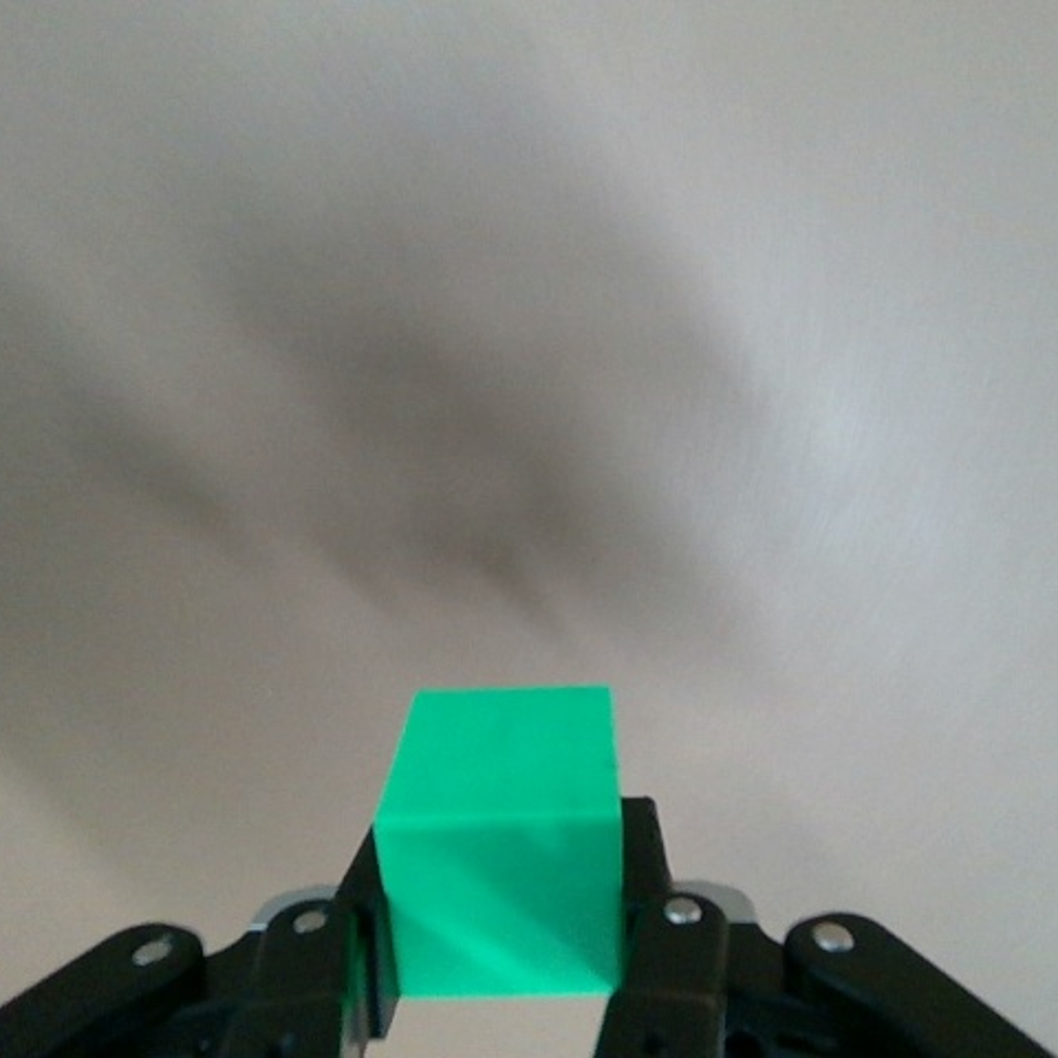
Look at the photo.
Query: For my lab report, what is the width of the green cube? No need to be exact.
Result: roughly 36 millimetres
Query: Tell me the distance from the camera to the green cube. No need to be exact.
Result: Approximately 124 millimetres.
